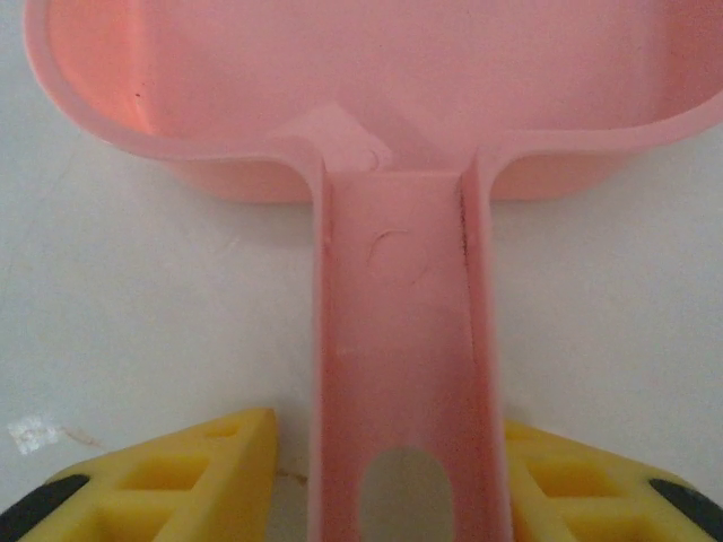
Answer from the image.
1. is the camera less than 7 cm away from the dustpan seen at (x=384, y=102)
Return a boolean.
False
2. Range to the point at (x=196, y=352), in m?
0.099
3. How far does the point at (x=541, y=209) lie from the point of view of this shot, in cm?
10.1
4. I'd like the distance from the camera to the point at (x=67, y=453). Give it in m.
0.096
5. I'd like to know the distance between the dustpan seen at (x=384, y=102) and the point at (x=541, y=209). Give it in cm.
4.4
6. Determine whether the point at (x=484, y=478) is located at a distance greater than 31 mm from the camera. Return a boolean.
True
